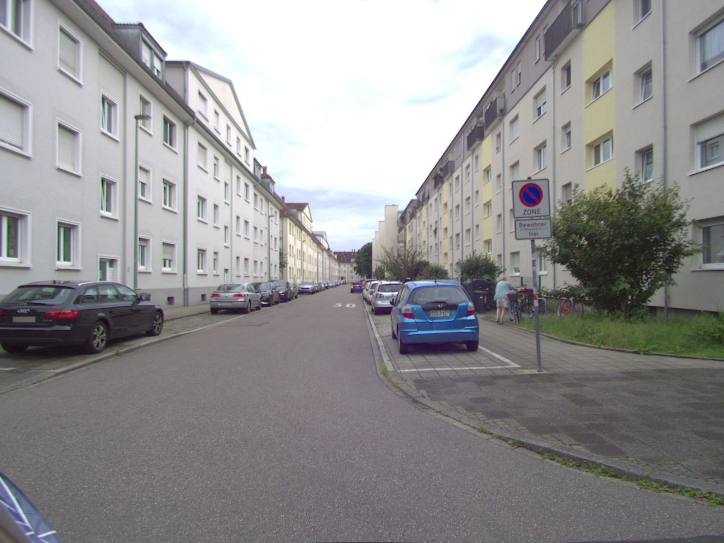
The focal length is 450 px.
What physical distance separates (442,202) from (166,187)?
34094 millimetres

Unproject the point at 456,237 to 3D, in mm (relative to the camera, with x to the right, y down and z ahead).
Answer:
(9389, -3316, 44799)

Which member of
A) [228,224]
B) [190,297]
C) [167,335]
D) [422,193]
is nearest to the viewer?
[167,335]

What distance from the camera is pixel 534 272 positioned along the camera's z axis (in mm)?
24916

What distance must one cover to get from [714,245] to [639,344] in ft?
21.9

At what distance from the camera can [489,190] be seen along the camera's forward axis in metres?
33.2

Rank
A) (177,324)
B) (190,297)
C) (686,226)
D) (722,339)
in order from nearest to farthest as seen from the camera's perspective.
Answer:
(722,339)
(686,226)
(177,324)
(190,297)

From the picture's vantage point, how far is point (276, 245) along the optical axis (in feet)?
177

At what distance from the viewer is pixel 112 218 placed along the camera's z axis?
17749mm

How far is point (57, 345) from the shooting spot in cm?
834

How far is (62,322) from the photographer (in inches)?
330

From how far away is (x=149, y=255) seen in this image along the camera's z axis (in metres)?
20.8

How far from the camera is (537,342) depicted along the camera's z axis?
10.7m

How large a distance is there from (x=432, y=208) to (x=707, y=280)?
4614cm

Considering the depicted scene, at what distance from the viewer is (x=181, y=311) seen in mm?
22144

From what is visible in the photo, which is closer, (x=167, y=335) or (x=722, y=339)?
(x=722, y=339)

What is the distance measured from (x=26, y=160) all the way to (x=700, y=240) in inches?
770

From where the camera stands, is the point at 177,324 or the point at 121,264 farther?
the point at 121,264

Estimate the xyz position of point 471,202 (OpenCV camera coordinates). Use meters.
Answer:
(9.39, -5.79, 38.52)

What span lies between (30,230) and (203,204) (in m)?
15.0

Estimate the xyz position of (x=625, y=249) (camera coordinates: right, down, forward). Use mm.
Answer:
(7080, -575, 12017)

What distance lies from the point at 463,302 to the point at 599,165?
12.5 metres

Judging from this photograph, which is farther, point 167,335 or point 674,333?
point 167,335
